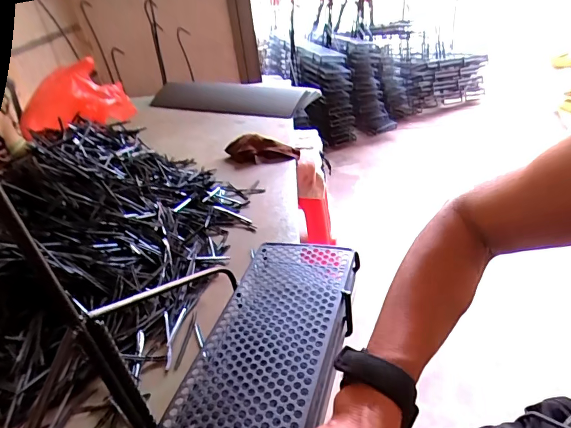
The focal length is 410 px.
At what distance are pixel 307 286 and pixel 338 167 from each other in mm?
1475

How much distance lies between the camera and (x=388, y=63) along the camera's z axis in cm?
218.2

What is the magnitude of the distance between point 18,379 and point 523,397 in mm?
1099

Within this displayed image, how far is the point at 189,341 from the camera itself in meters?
0.580

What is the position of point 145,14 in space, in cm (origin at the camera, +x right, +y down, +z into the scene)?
(-55.4, -79.1, 162.6)

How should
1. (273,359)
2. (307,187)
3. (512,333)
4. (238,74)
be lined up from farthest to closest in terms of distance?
(238,74), (307,187), (512,333), (273,359)

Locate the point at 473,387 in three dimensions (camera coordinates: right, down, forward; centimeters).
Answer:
(47.2, 43.6, 102.9)

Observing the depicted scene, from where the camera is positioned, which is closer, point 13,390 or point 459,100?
point 13,390

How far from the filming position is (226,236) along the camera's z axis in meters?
0.783

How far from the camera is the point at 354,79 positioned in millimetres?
1911

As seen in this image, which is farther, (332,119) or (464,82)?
(464,82)

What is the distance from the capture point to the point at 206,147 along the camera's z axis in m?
1.097

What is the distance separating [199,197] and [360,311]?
1.579 metres

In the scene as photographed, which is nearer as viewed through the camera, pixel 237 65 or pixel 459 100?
pixel 237 65

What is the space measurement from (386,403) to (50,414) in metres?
0.439

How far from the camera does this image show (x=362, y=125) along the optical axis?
2099mm

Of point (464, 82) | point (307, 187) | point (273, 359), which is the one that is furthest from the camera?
point (464, 82)

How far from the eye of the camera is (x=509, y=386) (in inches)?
40.62

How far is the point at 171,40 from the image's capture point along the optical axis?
5.594 feet

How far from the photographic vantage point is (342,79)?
6.140ft

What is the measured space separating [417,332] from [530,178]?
14.7 centimetres

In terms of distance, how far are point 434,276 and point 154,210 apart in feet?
1.850

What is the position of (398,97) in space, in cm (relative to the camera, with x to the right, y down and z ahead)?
(60.9, -62.7, 221.1)
